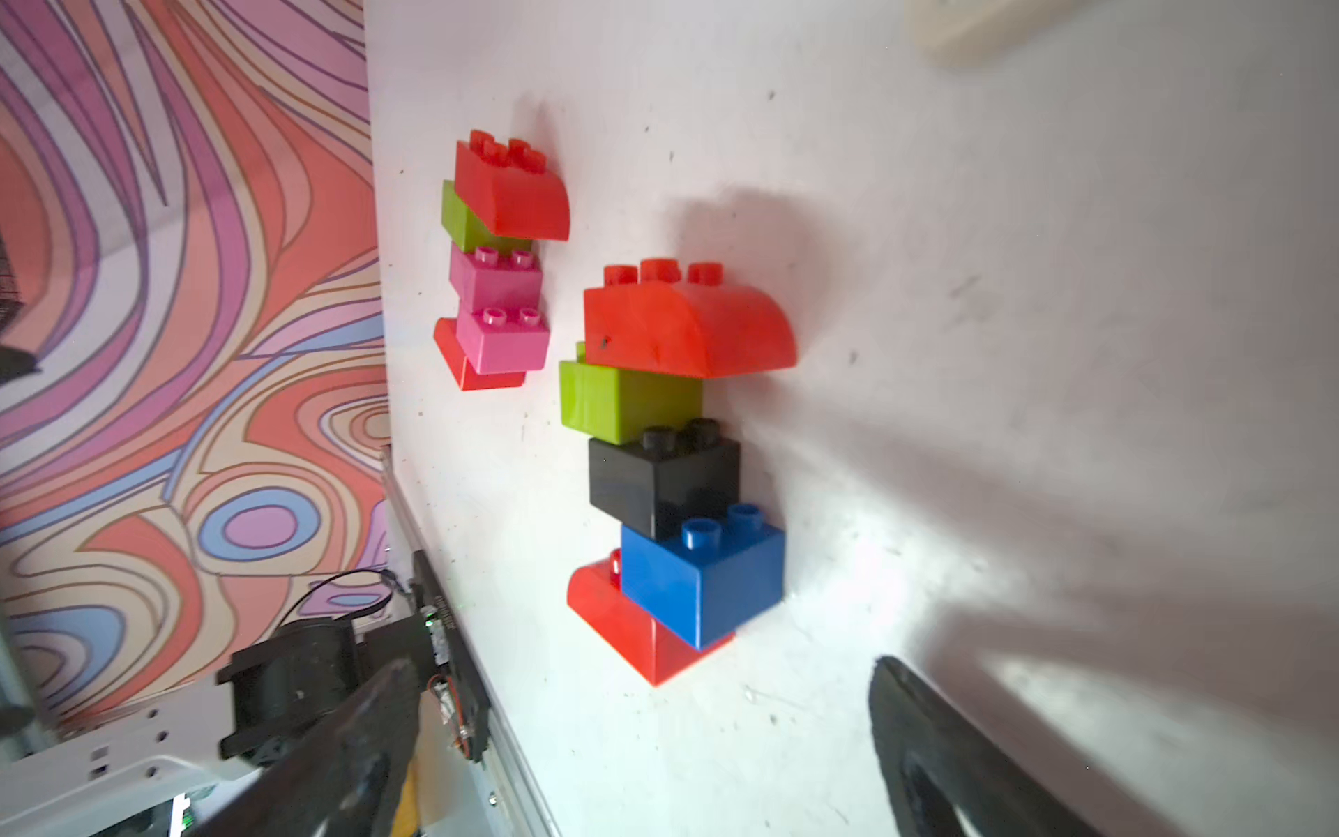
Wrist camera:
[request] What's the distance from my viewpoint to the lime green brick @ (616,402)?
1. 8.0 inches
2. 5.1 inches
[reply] 2
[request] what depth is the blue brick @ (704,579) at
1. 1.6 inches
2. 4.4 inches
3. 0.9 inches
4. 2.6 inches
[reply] 2
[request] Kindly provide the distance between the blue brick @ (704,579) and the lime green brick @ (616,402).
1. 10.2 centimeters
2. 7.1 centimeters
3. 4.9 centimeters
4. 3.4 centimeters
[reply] 3
